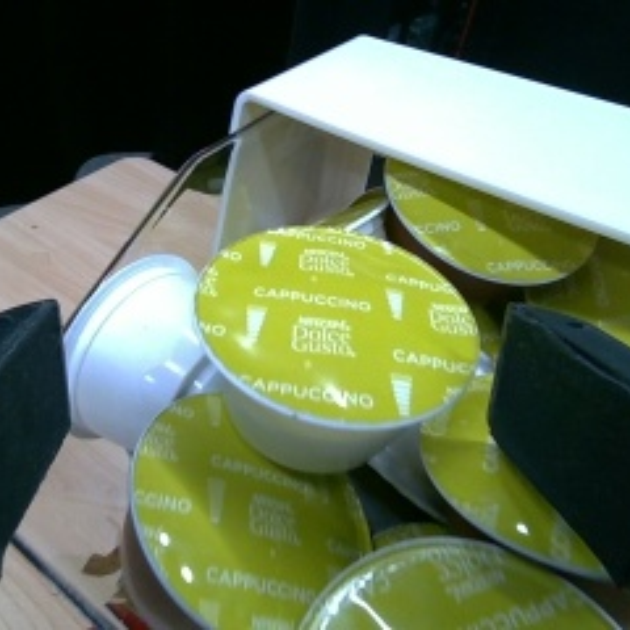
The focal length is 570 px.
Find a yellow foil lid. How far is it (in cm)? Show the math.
Location: (502, 242)
Opposite edges: (391, 201), (576, 269)
Size in pixels = sqrt((576 - 391)^2 + (269 - 201)^2) = 197 px
Physical size: about 4.4 cm
Distance from the camera = focal length * physical size / size in pixels = 570 * 4.4 / 197 = 12.7 cm
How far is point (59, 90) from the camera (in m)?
1.01
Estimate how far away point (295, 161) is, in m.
0.18
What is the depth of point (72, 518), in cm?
32.1
